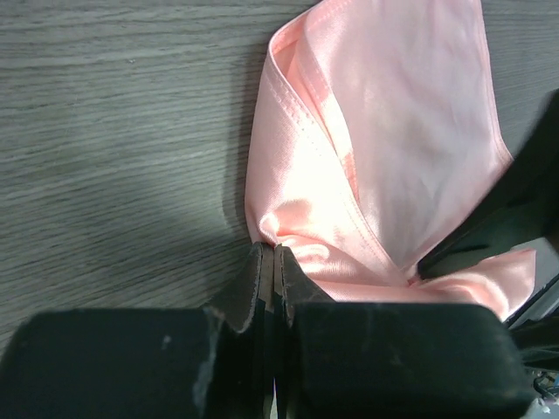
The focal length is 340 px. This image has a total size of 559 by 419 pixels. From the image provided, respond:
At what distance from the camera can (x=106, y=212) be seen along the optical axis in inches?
4.69

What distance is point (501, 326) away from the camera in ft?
0.112

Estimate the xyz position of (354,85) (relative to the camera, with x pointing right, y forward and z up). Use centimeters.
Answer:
(3.8, 17.4, 6.4)

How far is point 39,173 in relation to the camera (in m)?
0.106

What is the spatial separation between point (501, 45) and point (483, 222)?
155 mm

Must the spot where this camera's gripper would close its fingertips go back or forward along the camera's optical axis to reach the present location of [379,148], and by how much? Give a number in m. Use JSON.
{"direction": "forward", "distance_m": 0.044}

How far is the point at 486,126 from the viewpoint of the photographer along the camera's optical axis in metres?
0.249

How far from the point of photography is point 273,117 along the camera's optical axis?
0.459ft

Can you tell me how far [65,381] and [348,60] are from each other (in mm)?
174

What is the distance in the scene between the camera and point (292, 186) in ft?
0.477

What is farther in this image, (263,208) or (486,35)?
(486,35)

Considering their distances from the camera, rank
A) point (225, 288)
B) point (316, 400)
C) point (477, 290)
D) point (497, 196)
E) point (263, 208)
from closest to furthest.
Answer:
point (316, 400) → point (225, 288) → point (263, 208) → point (497, 196) → point (477, 290)

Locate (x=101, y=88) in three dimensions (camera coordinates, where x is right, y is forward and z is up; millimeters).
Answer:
(-59, 112, 41)

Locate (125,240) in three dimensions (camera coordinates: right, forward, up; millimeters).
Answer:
(-56, 124, -11)

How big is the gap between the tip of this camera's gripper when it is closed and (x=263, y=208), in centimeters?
2.1

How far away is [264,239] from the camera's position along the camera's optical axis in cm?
14.7

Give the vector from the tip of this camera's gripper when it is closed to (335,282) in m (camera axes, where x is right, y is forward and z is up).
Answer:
(0.032, 0.027, -0.018)

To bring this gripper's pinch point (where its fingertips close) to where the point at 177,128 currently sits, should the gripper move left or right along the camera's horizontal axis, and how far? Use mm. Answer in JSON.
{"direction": "left", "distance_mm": 35}

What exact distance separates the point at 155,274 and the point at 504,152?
268 mm

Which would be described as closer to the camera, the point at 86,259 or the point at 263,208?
the point at 86,259

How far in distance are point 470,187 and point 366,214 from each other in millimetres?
105

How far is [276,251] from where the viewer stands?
0.434ft

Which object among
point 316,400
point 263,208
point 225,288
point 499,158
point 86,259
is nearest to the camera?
point 316,400

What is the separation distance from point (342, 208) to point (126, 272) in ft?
0.320

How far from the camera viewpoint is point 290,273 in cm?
10.6

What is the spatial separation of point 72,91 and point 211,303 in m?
0.082

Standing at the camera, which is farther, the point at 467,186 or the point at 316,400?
the point at 467,186
